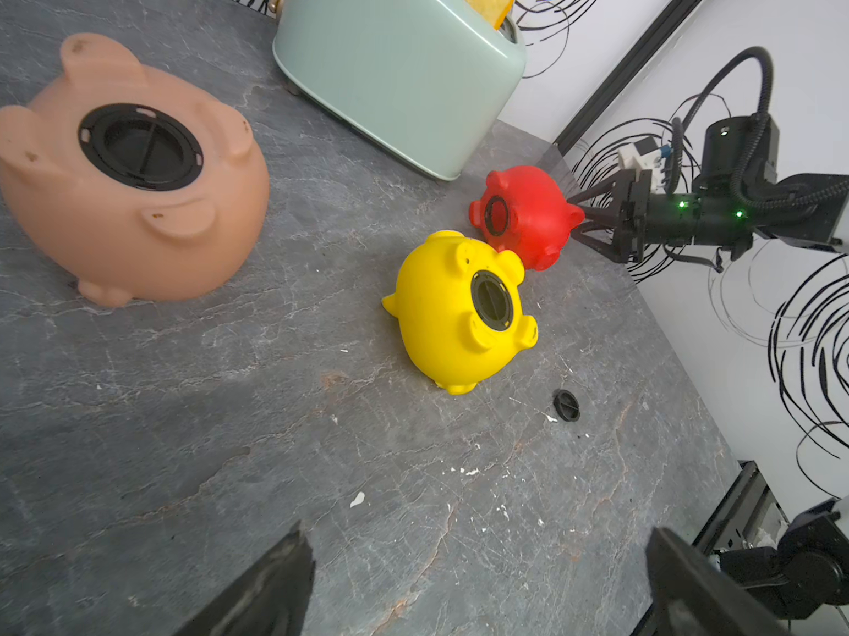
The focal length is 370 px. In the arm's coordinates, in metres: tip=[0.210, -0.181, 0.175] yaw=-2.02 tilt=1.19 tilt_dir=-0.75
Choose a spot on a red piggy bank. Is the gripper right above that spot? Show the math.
Red piggy bank: at (522, 214)
Spot straight below the gripper: (296, 584)
Gap right in the picture ≈ 0.139 m
Gap up in the picture ≈ 0.338 m
Picture right, in the arm's axes = (cos(yaw), sin(yaw)) = (cos(-2.02), sin(-2.02)) = (-0.434, -0.901)
Picture up, in the arm's axes = (-sin(yaw), cos(yaw)) = (0.901, -0.434)
Move = gap right · picture right + gap up · picture up = 0.139 · (-0.434, -0.901) + 0.338 · (0.901, -0.434) = (0.244, -0.272) m
New position = tip + move = (0.210, -0.181) + (0.244, -0.272) = (0.454, -0.453) m
Length of the move = √(0.244² + (-0.272)²) = 0.365 m
Lined up (within 0.02 m)? 0.365 ≥ 0.02, so no
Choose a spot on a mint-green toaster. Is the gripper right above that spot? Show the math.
Mint-green toaster: at (409, 67)
Spot straight below the gripper: (296, 584)
Gap right in the picture ≈ -0.027 m (measured in the arm's xy plane; from this camera angle, the point appears right of the landing spot)
Gap up in the picture ≈ 0.394 m
Picture right, in the arm's axes = (cos(yaw), sin(yaw)) = (cos(-2.02), sin(-2.02)) = (-0.434, -0.901)
Picture up, in the arm's axes = (-sin(yaw), cos(yaw)) = (0.901, -0.434)
Move = gap right · picture right + gap up · picture up = -0.027 · (-0.434, -0.901) + 0.394 · (0.901, -0.434) = (0.367, -0.147) m
New position = tip + move = (0.210, -0.181) + (0.367, -0.147) = (0.577, -0.328) m
Length of the move = √(0.367² + (-0.147)²) = 0.395 m
Lined up (within 0.02 m)? 0.395 ≥ 0.02, so no
